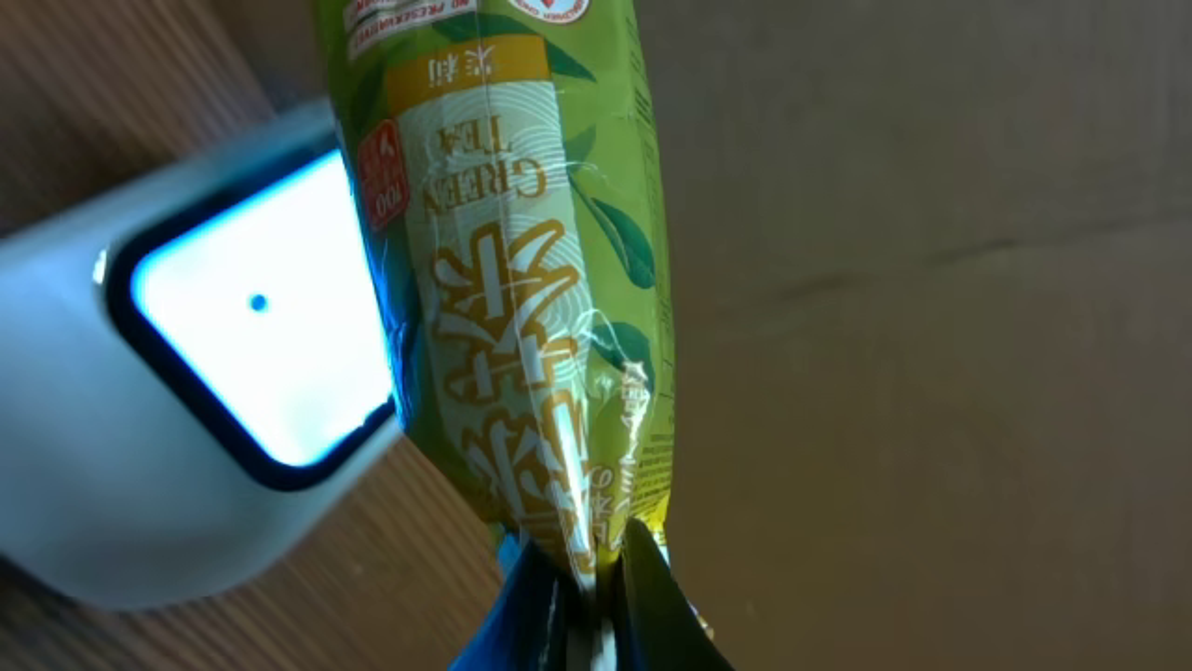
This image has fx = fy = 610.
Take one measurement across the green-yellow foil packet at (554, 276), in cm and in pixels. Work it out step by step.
True span: about 4.6 cm
Edge pixels: (381, 309), (666, 256)
Span in the image = sqrt((666 - 381)^2 + (309 - 256)^2) = 290 px
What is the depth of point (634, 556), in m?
0.079
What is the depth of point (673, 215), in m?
0.242
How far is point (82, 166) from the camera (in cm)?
17.9
